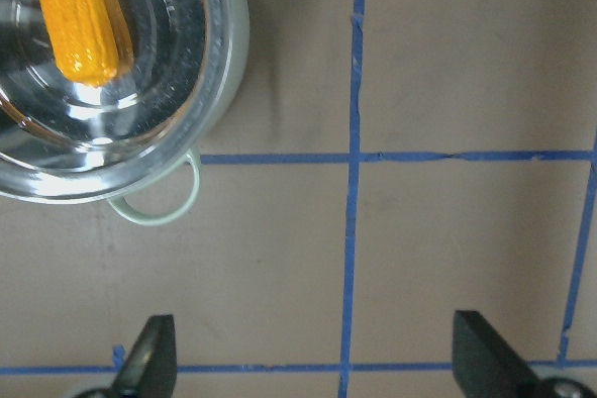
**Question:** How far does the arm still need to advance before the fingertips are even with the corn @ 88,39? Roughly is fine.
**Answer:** approximately 195 mm

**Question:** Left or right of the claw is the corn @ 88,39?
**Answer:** left

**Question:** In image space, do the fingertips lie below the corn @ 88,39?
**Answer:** yes

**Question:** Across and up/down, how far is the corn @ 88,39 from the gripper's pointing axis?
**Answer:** 150 mm to the left, then 126 mm up

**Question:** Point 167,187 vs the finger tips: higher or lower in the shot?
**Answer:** higher

